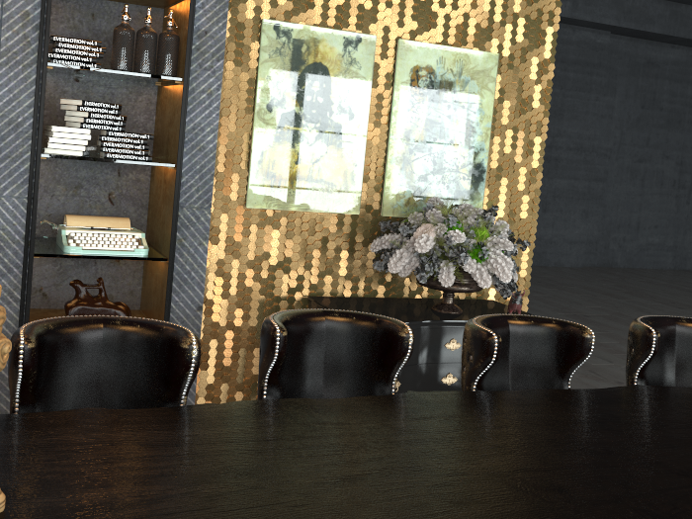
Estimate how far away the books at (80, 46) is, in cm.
448.1
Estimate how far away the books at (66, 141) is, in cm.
447.5
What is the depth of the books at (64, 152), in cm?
449.8
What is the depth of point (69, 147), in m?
4.444
